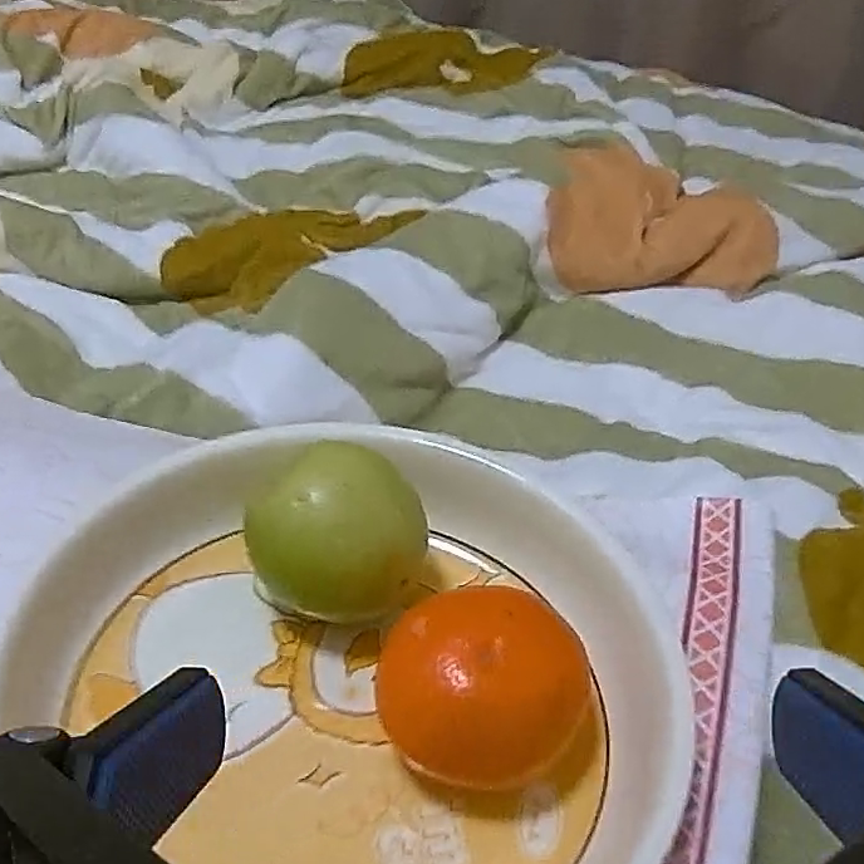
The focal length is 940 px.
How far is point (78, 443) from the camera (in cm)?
35.9
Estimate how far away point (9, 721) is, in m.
0.232
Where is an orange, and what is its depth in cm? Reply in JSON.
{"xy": [481, 681], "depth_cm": 23.8}
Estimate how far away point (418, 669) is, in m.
0.243
